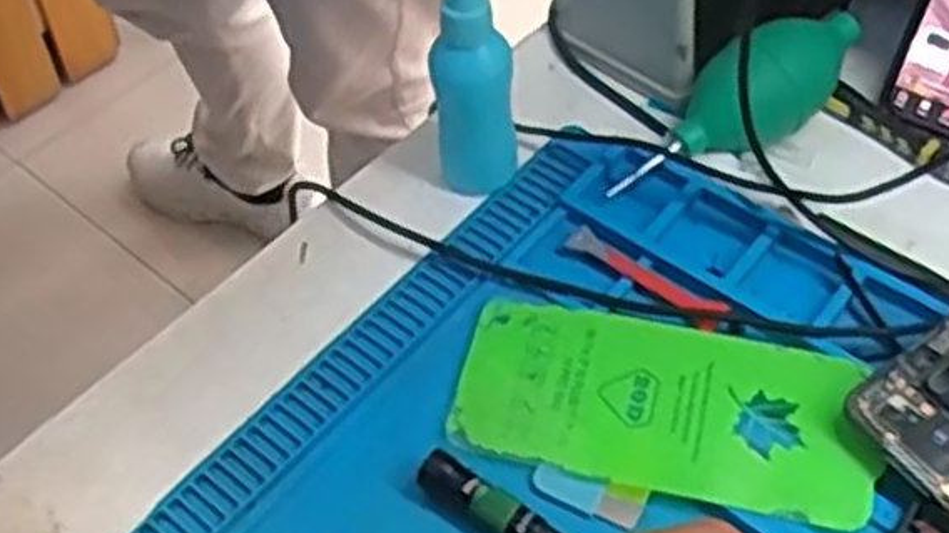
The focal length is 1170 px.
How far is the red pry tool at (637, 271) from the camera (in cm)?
49.2
